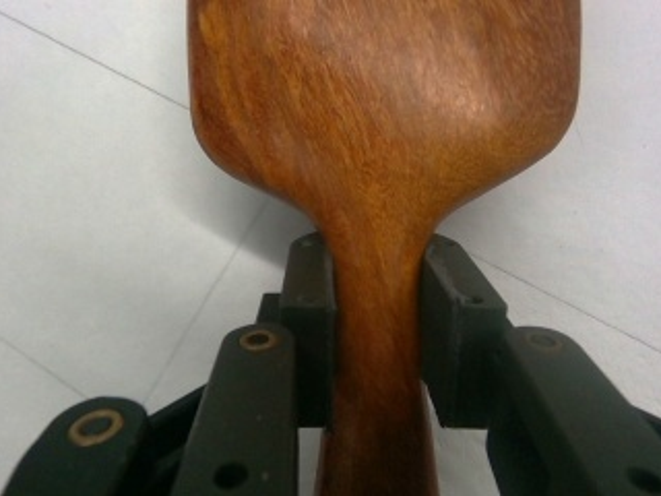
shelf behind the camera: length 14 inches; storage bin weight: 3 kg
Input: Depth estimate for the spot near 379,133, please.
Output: 7.9 centimeters
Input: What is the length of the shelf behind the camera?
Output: The shelf behind the camera is 14 inches long.
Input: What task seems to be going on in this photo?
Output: Gripping a wooden utensil
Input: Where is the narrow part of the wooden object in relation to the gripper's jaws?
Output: Between the two jaws
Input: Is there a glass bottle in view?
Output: No, there isn't
